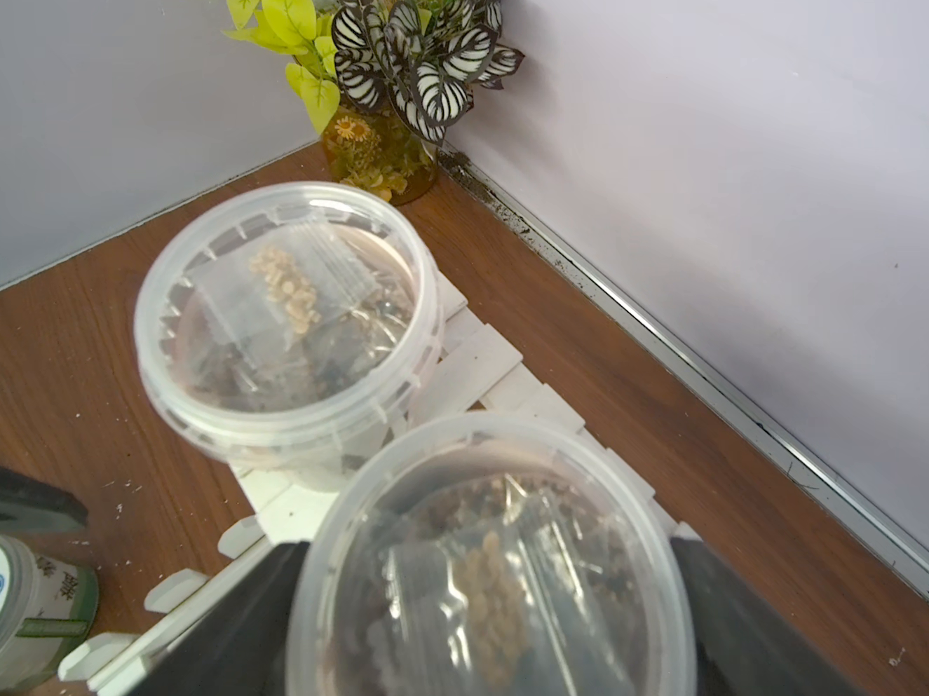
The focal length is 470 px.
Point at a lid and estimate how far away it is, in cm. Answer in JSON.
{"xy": [493, 595], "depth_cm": 7.8}
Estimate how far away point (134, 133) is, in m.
0.547
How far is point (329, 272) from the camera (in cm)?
11.6
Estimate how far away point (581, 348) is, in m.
0.523
